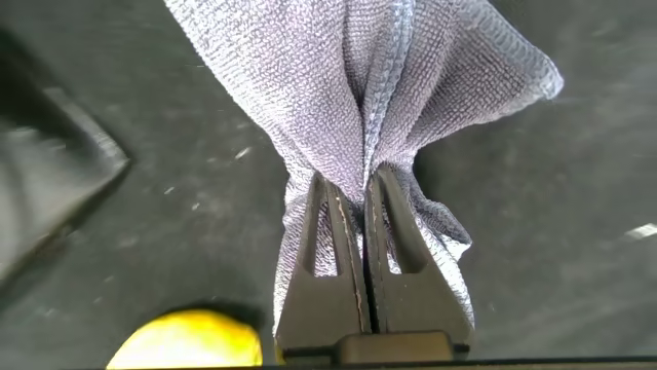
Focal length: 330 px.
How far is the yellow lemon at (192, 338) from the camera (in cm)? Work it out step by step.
True size ≈ 6.4 cm
Edges: (128, 340), (257, 337)
Size in the image = sqrt((257 - 128)^2 + (340 - 337)^2) = 129 px
Distance from the camera = focal length * true size / size in the image = 330 * 6.4 / 129 = 16.4 cm
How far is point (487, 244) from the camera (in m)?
0.186
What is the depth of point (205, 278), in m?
0.171
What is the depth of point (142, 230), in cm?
15.5
